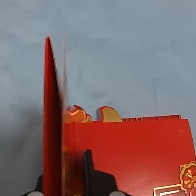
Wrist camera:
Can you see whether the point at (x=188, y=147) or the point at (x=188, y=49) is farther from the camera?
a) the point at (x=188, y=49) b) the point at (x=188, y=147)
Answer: a)
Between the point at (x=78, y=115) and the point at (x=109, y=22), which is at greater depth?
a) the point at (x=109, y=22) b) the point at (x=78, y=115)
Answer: a)
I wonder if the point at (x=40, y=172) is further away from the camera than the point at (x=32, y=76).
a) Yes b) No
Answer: b)
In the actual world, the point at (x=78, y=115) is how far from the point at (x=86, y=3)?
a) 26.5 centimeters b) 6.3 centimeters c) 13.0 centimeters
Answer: c)
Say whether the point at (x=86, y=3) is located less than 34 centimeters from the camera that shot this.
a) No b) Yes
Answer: b)
